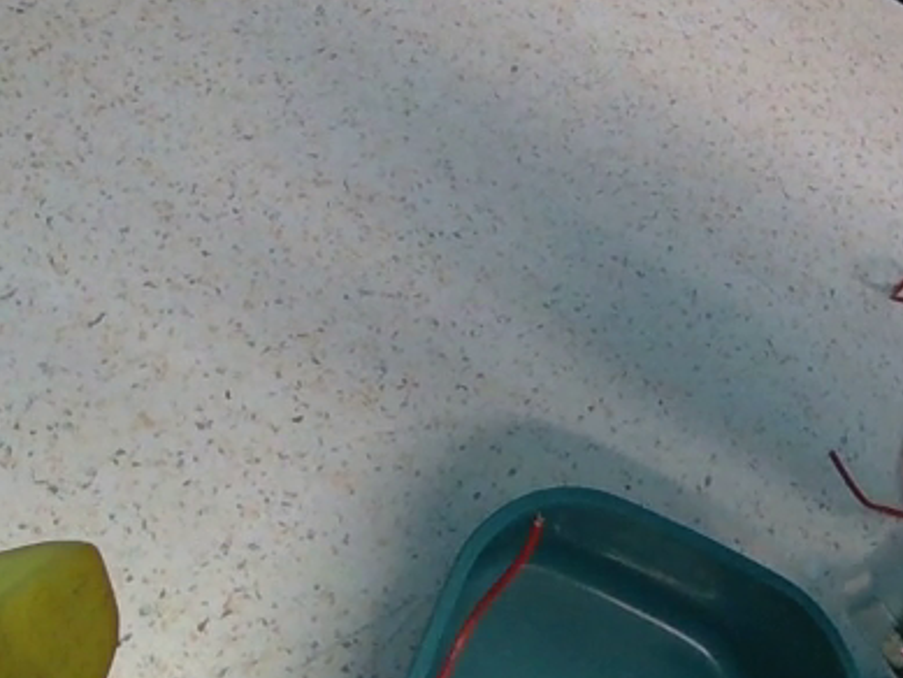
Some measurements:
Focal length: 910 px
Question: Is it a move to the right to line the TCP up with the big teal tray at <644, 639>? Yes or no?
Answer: yes

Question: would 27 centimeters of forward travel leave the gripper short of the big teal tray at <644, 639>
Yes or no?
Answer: no

